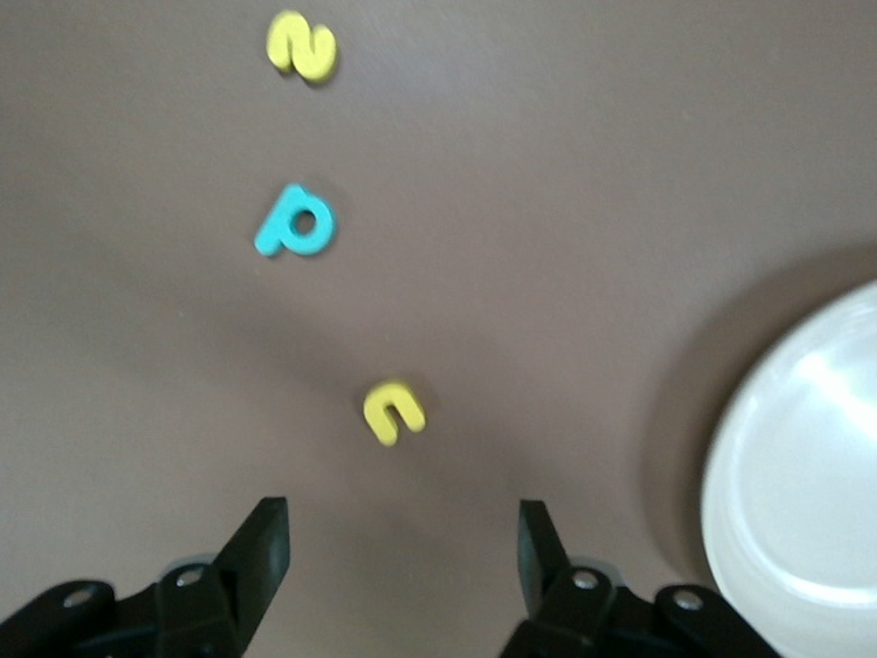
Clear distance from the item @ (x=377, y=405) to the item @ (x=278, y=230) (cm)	6
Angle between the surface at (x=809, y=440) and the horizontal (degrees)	2
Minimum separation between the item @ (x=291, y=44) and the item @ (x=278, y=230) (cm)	4
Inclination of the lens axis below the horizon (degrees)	78
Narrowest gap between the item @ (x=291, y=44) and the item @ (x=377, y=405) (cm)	12
